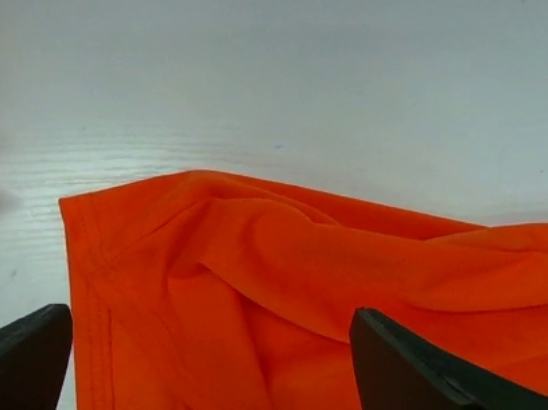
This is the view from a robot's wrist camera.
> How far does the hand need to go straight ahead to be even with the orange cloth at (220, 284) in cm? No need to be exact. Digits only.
7
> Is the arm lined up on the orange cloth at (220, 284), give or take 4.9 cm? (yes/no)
no
